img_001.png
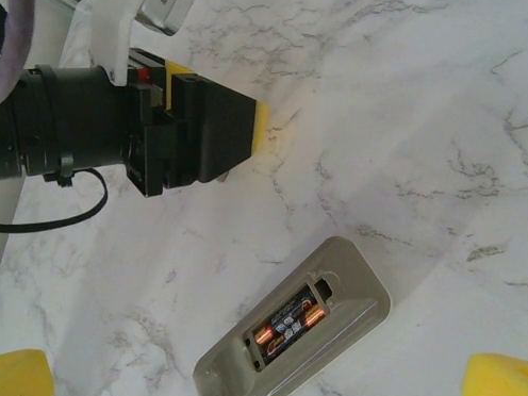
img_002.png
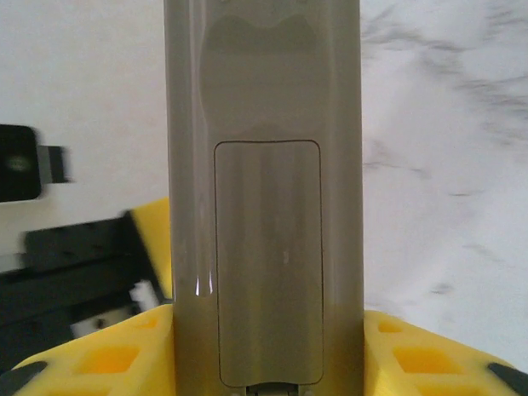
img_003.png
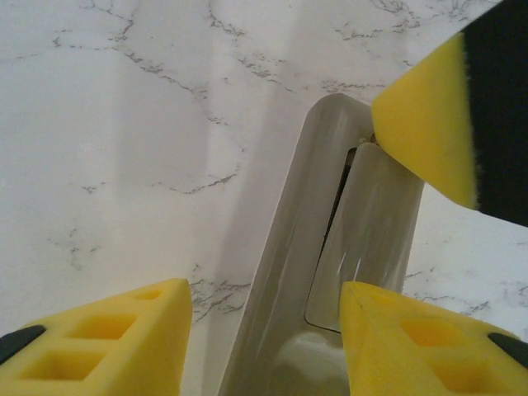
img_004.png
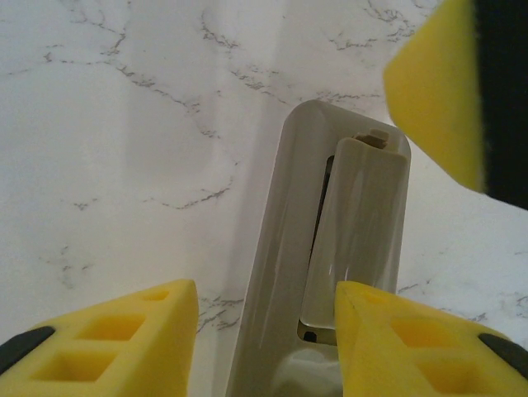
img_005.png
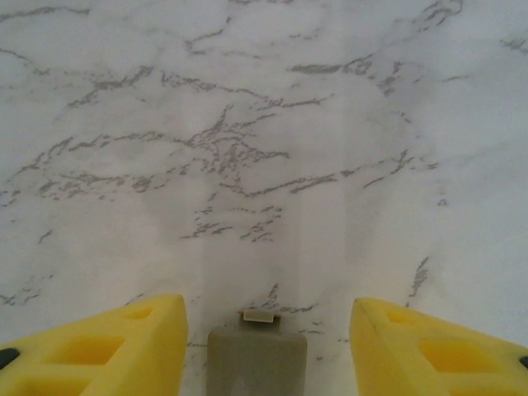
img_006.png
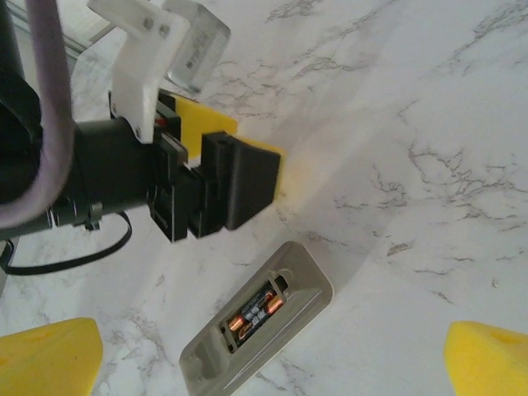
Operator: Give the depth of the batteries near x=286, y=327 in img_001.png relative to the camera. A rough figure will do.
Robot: Somewhere near 213 mm.
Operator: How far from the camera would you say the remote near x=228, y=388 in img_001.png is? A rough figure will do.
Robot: About 224 mm.
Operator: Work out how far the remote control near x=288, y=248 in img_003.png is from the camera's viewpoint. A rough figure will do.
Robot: I'd say 95 mm.
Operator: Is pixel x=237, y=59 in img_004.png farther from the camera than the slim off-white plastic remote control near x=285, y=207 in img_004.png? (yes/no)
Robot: yes
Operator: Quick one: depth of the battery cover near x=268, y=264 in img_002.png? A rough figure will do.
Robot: 78 mm.
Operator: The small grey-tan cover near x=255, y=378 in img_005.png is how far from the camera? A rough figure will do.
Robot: It's 92 mm away.
